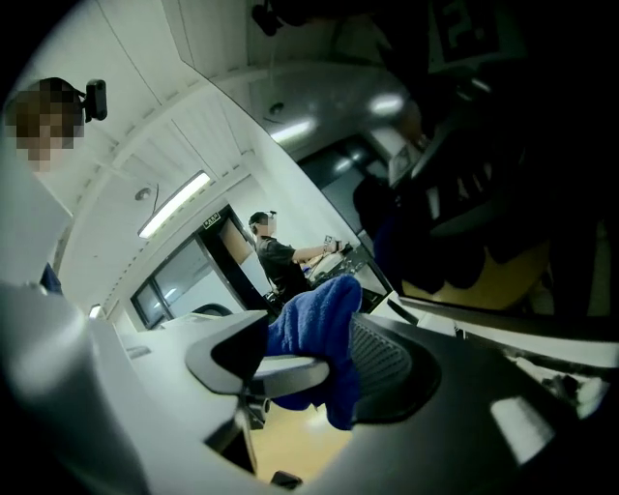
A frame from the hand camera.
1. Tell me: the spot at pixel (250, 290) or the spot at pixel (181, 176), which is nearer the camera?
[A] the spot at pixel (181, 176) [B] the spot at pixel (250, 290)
[A] the spot at pixel (181, 176)
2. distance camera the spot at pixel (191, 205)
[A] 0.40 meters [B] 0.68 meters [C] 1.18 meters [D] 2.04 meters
[D] 2.04 meters
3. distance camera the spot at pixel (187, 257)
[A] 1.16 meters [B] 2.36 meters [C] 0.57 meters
[B] 2.36 meters
